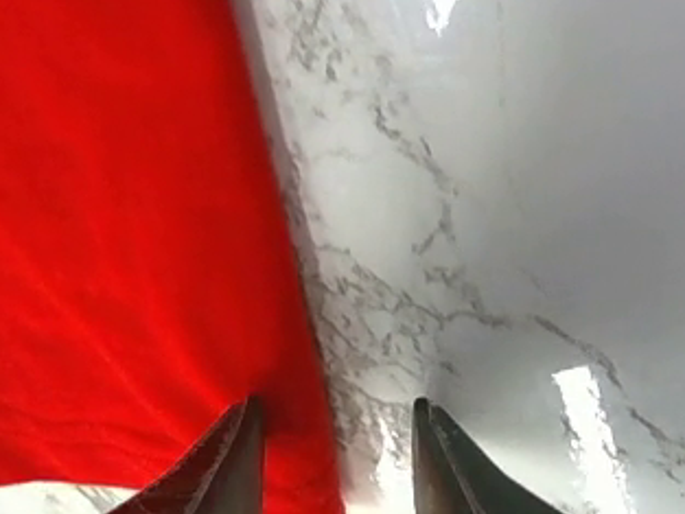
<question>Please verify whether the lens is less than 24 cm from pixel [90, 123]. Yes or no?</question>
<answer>yes</answer>
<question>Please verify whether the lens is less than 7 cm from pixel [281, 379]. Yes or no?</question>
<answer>no</answer>
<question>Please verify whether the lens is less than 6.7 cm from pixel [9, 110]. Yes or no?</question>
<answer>no</answer>
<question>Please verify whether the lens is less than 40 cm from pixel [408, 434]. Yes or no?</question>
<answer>yes</answer>
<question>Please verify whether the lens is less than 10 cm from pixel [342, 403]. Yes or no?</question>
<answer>no</answer>
